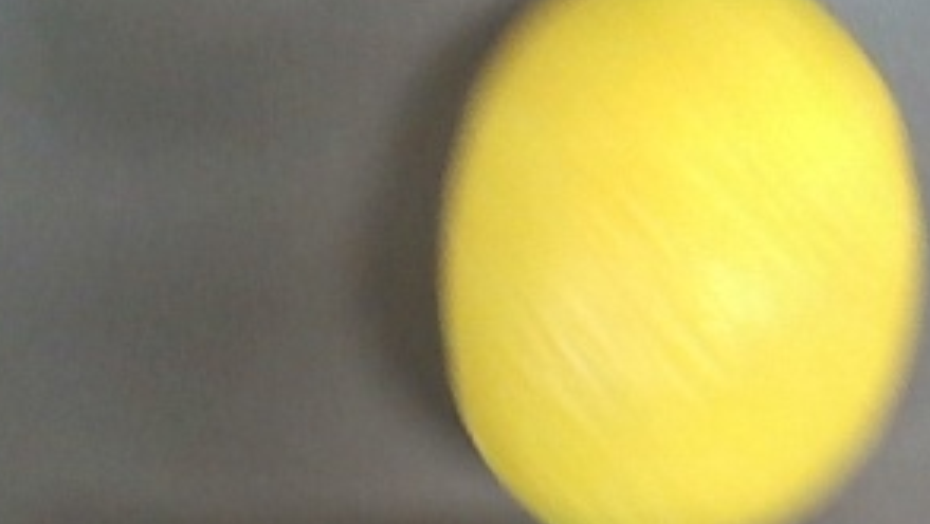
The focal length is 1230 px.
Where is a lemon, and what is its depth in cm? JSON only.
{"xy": [684, 239], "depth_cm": 14.1}
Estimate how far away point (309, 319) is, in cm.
19.8
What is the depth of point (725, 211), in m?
0.141
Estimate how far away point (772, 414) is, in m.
0.147
